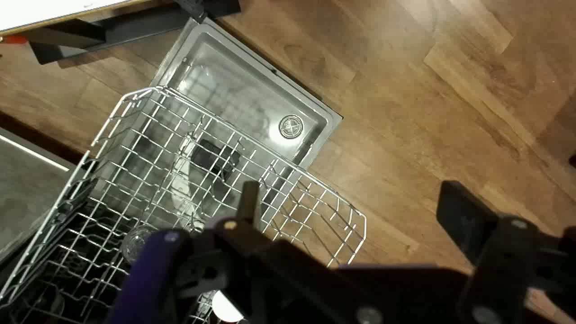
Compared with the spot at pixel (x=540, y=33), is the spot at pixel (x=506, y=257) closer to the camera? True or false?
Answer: true
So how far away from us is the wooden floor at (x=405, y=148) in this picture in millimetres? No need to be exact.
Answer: 1534 millimeters
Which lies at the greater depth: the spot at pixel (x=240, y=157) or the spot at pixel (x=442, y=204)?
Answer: the spot at pixel (x=240, y=157)
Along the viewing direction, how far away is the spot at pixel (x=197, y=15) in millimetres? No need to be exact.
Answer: 925 millimeters
